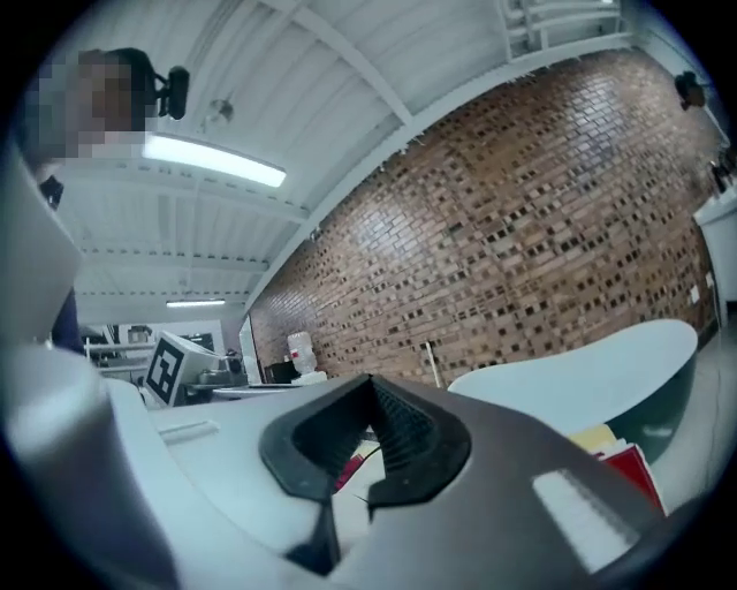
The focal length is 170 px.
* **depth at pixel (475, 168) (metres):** 0.96
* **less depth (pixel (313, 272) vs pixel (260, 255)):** pixel (313, 272)
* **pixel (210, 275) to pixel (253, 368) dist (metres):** 2.30
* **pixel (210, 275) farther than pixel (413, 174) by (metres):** 1.44
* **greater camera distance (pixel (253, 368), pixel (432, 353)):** pixel (253, 368)
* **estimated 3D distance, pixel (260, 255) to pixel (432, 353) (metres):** 3.15
